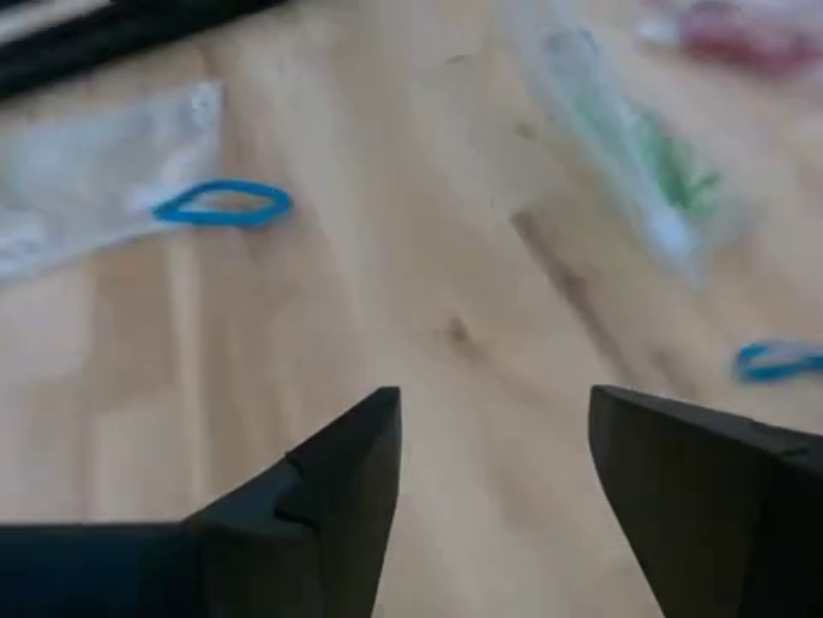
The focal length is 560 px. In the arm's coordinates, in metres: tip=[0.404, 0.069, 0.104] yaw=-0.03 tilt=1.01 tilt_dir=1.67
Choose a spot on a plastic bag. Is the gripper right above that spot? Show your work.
Plastic bag: at (93, 165)
Where the gripper would land: (534, 546)
Offset right in the image ~ -0.275 m
Offset up in the image ~ 0.253 m
Image right, in the arm's axes = (cos(yaw), sin(yaw)) = (cos(-0.03), sin(-0.03)) = (1.000, -0.030)
Image up, in the arm's axes = (-sin(yaw), cos(yaw)) = (0.030, 1.000)
Move = offset right * image right + offset up * image up = -0.275 * (1.000, -0.030) + 0.253 * (0.030, 1.000) = (-0.267, 0.261) m
New position = tip + move = (0.404, 0.069) + (-0.267, 0.261) = (0.137, 0.330) m
Distance to move = sqrt((-0.267)**2 + 0.261**2) = 0.373 m
Lined up (within 0.02 m)? 0.373 >= 0.02, so no
